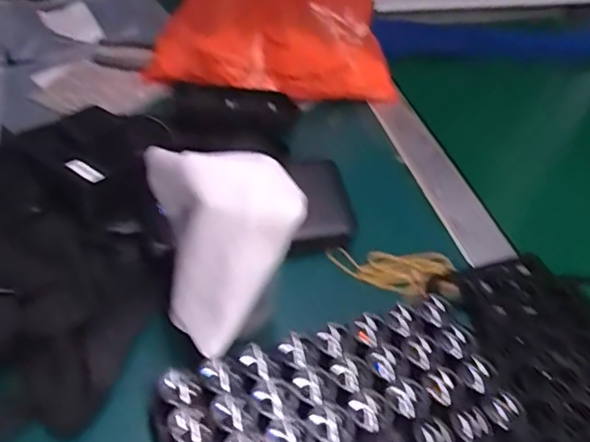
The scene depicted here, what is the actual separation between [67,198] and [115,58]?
0.753ft

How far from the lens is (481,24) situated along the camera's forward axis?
0.742m

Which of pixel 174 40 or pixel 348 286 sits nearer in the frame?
pixel 348 286

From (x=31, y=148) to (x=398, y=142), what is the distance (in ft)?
1.016

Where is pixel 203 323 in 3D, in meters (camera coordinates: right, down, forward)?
(-0.051, 0.057, 0.323)

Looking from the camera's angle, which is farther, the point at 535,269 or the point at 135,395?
the point at 535,269

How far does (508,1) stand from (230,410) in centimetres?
69.8

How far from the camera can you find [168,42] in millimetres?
530

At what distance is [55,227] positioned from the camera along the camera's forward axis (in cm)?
39.4

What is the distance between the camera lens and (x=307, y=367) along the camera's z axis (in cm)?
33.6

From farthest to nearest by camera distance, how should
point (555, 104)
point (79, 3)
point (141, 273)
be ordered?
point (555, 104), point (79, 3), point (141, 273)

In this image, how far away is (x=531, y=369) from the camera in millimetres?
373

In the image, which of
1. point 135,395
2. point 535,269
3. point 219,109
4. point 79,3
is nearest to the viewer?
point 135,395

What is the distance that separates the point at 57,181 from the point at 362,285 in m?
0.231

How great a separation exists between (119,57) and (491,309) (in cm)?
42.7

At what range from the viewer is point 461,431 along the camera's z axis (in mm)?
316

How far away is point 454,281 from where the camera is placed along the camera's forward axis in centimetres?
42.8

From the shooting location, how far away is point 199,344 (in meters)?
0.328

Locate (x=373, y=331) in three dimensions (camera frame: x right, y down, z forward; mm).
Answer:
(47, 67, 349)

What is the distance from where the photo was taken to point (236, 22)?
506 mm

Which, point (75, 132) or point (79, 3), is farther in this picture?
point (79, 3)

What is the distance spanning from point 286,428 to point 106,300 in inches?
5.52

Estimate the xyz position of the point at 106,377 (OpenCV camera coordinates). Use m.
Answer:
(-0.113, 0.093, 0.341)
